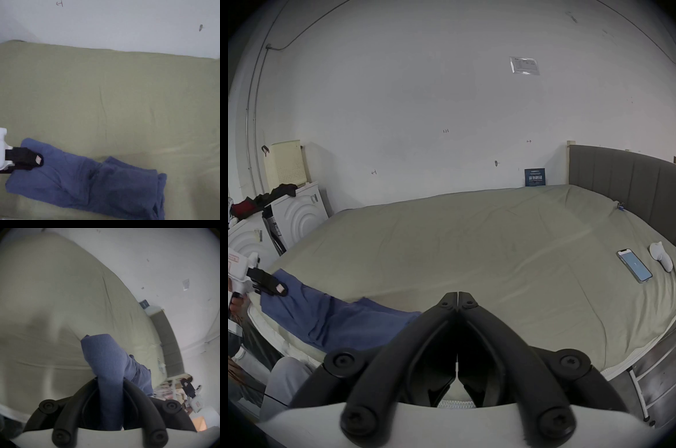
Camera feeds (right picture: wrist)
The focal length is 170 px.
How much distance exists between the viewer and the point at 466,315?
0.265 ft

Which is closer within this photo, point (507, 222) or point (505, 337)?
point (505, 337)

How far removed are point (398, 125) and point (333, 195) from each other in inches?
36.46

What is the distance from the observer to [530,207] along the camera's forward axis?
72.7 cm

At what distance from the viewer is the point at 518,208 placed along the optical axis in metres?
0.740

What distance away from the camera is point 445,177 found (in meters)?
1.219

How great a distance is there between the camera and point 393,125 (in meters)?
1.071

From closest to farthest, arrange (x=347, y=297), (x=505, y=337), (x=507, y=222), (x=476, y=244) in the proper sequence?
(x=505, y=337), (x=347, y=297), (x=476, y=244), (x=507, y=222)

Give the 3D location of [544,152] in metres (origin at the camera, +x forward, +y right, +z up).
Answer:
(1.060, 0.704, 0.552)

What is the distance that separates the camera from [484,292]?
0.359 meters

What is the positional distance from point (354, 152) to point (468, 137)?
3.112 ft

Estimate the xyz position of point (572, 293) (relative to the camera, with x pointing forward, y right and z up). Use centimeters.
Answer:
(29.1, 27.4, -15.9)

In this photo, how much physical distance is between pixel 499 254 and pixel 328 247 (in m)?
0.790

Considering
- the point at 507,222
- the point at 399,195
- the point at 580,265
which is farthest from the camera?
the point at 399,195

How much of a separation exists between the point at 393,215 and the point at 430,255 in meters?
0.515

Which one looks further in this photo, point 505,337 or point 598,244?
point 598,244

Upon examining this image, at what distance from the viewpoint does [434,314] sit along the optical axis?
0.082m

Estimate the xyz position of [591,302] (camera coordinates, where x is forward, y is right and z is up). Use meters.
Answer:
(0.251, 0.303, -0.173)

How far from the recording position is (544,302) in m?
0.295

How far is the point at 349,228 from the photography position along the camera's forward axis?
85.9 cm

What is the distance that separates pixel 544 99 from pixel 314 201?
6.748 feet

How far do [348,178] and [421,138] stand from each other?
75.2 cm
